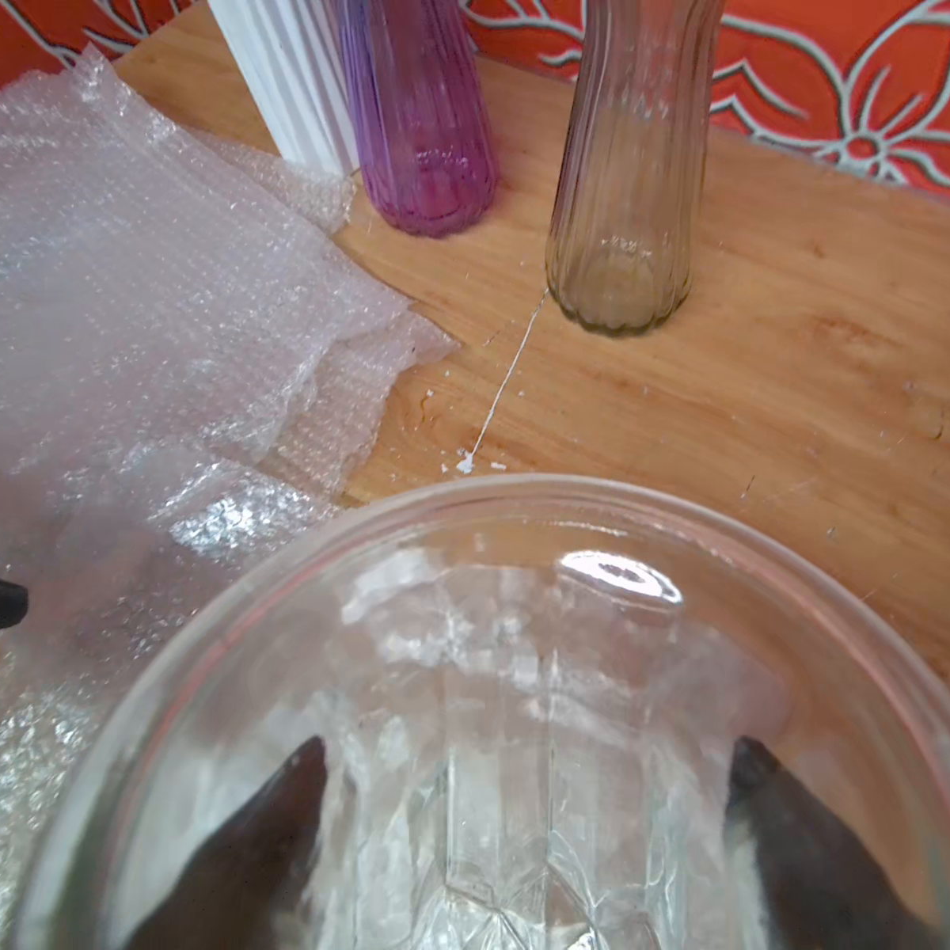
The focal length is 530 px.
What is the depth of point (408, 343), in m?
0.370
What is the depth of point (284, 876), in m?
0.083
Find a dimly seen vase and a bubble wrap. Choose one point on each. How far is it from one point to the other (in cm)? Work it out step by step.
Dimly seen vase: pixel (413, 77), depth ≈ 35.6 cm
Bubble wrap: pixel (81, 328), depth ≈ 39.1 cm
Difference across the image ≈ 29.3 cm
Depth difference = 39.1 − 35.6 = 3.5 cm
Total distance = √(difference across the image² + depth difference²) = √(29.3² + 3.5²) = 29.5 cm
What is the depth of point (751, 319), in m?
0.382
